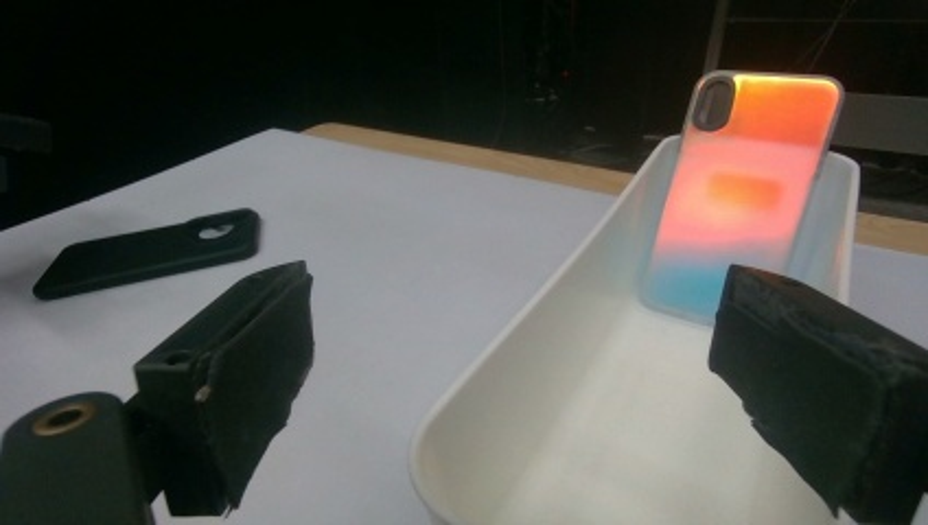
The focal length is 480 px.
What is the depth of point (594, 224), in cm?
40.0
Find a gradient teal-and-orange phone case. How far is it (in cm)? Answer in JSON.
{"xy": [743, 197], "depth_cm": 27.5}
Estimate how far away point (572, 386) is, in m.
0.242
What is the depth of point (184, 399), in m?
0.060
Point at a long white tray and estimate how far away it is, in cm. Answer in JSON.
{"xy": [526, 362], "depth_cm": 18.0}
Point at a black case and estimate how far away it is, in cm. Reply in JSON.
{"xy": [147, 254], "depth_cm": 39.1}
